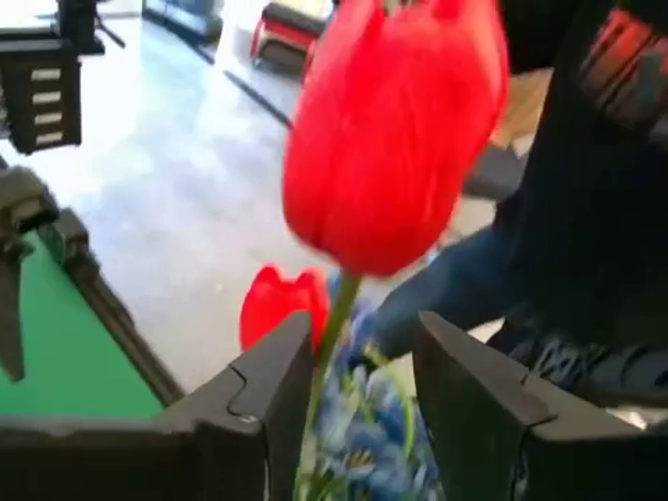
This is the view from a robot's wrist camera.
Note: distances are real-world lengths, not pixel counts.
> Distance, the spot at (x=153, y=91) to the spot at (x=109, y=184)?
2.8 ft
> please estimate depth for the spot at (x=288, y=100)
9.2 ft
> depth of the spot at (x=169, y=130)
7.1 ft
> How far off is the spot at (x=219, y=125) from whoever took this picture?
7.7 ft
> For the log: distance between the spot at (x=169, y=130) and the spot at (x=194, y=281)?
3.2 ft
